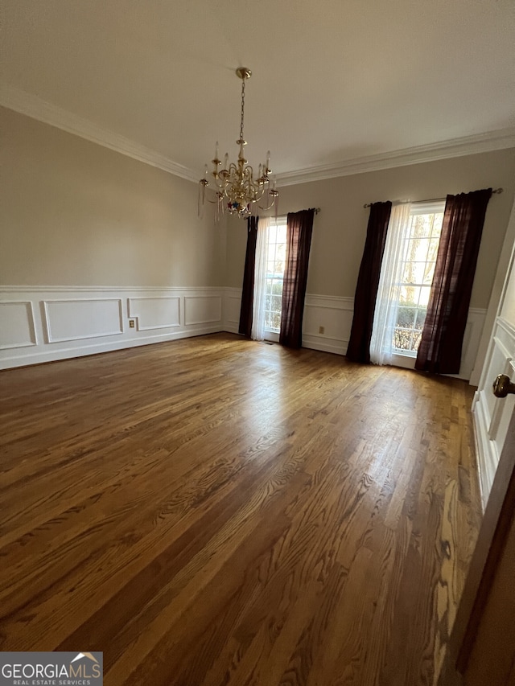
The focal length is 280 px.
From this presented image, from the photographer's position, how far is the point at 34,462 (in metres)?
1.62

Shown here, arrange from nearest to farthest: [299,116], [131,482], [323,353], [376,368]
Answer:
[131,482] → [299,116] → [376,368] → [323,353]

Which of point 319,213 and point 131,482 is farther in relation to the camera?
point 319,213

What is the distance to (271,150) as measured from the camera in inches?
143

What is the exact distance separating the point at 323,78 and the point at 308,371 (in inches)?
111

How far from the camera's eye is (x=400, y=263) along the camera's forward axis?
3.64 meters

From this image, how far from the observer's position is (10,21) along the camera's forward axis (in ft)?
6.23

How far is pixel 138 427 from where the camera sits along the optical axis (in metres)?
2.03

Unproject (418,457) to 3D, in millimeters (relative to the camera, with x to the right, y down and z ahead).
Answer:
(1076, 762, 1835)

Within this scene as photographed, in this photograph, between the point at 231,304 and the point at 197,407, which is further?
the point at 231,304

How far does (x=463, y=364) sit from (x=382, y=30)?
10.8 feet

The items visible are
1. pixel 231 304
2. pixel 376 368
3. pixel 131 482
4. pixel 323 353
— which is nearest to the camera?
pixel 131 482

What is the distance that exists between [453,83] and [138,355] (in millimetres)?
4327

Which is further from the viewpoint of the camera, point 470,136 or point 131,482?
point 470,136

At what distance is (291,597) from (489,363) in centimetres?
257

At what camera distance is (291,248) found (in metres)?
4.41

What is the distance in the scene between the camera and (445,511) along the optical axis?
140cm

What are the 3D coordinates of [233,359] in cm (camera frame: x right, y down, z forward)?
(-33, 24, 383)

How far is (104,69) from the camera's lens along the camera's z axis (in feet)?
7.63

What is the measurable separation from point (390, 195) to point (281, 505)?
397cm

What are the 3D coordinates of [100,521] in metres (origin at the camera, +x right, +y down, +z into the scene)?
(-0.71, 0.81, 1.25)

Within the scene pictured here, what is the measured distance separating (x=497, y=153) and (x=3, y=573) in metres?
5.03

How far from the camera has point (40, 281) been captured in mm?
3186
